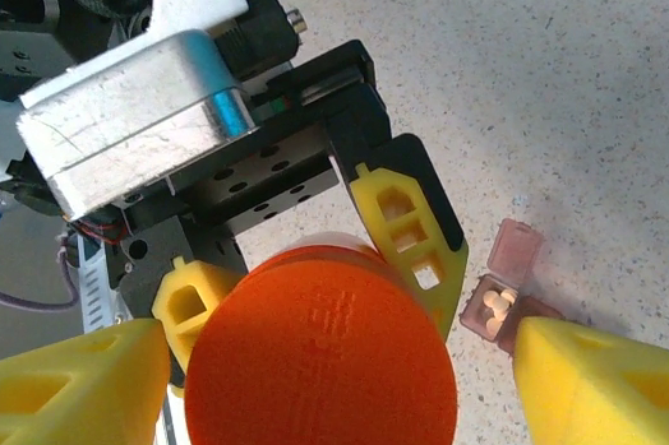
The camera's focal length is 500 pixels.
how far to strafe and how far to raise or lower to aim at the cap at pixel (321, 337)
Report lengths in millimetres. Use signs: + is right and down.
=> (-3, -4)
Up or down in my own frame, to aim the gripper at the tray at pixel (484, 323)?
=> down
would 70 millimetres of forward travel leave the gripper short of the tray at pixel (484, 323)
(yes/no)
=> Yes
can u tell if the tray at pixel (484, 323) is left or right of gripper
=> right
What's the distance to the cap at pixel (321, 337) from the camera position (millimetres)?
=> 89
